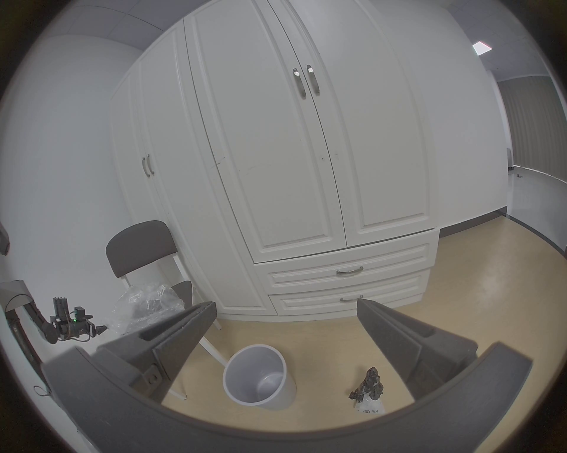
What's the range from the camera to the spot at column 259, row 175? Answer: 51.9 centimetres.
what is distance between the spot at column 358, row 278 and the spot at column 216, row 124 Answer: 82.4 centimetres.
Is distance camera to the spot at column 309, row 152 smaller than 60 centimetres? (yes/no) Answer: Yes.
